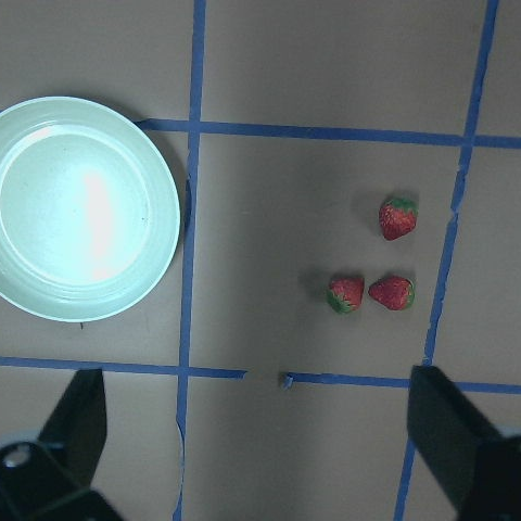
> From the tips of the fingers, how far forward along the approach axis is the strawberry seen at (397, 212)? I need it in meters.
Roughly 0.282 meters.
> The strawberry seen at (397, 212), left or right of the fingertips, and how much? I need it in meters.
Maybe 0.133 meters to the right.
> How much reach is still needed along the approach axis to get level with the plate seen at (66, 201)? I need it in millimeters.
303 millimeters forward.
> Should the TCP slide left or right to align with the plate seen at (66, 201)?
Going by the photo, left.
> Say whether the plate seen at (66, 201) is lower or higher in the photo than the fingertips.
The plate seen at (66, 201) is higher in the photo.
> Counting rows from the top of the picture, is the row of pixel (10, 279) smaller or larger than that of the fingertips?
The row number is smaller for pixel (10, 279).
